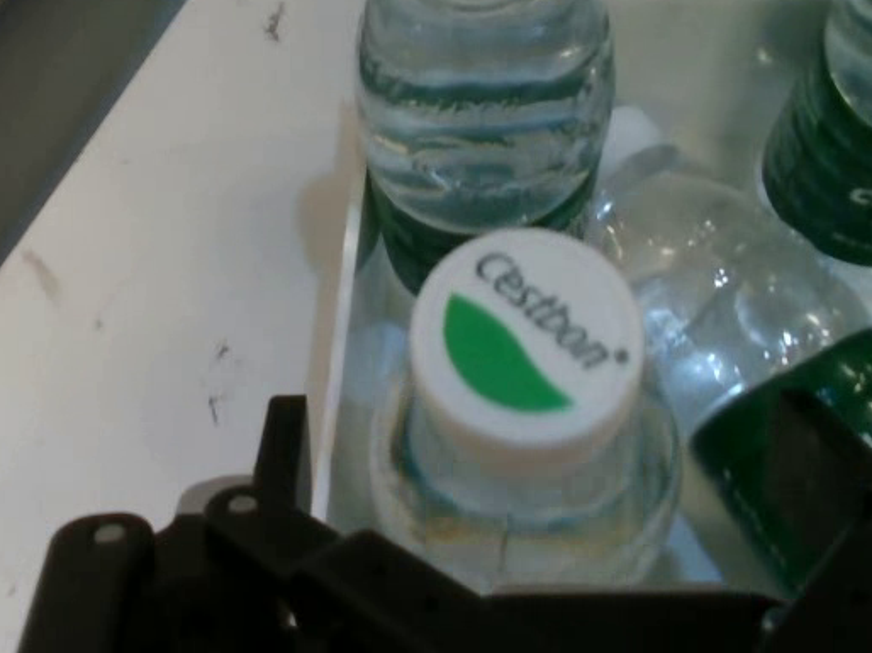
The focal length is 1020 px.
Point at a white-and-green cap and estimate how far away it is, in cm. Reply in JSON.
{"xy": [526, 343], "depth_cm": 13.5}
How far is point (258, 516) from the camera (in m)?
0.127
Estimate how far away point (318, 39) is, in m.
0.396
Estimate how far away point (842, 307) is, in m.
0.268
